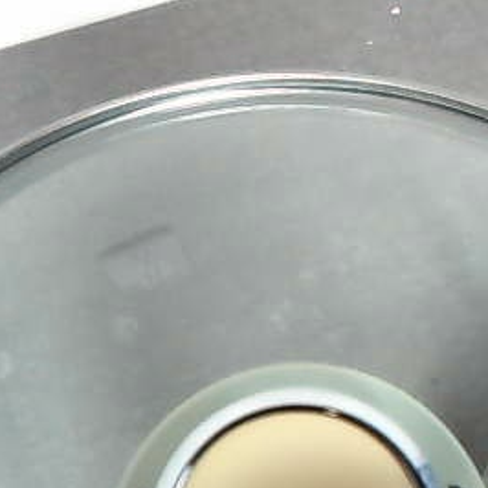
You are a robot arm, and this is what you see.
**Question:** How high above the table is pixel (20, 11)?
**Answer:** Its height is 24 mm.

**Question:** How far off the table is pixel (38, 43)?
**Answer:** It's 0 mm up.

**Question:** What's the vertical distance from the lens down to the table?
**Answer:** The camera is at 410 mm.

